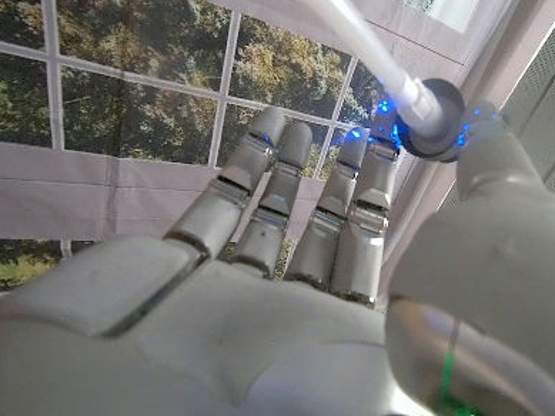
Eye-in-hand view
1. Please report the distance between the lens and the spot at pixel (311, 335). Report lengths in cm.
Roughly 6.8 centimeters.
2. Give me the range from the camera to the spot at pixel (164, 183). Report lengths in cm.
It's 58.2 centimeters away.
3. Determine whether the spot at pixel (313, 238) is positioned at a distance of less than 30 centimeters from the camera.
yes
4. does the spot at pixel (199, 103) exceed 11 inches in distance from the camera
yes
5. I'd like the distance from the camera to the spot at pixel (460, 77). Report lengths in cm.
The depth is 58.2 centimeters.
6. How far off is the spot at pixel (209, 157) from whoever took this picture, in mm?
I'd say 574 millimeters.
